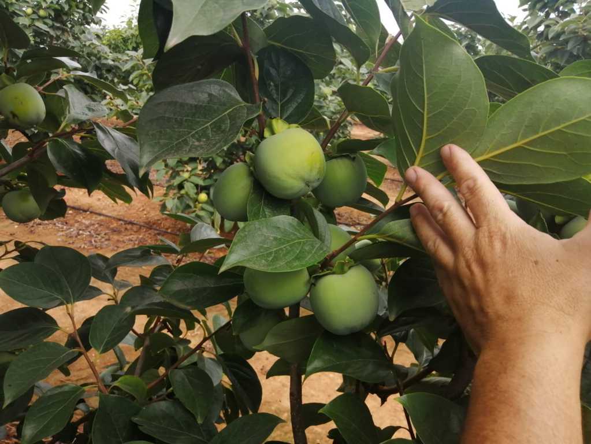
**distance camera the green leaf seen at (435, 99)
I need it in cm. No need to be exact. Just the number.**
53

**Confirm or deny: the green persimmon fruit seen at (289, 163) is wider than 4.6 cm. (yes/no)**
Yes

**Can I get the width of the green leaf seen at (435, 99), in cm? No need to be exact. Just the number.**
8

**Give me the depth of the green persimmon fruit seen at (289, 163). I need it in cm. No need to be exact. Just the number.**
58

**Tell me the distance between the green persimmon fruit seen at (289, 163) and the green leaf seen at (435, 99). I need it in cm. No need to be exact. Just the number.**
14

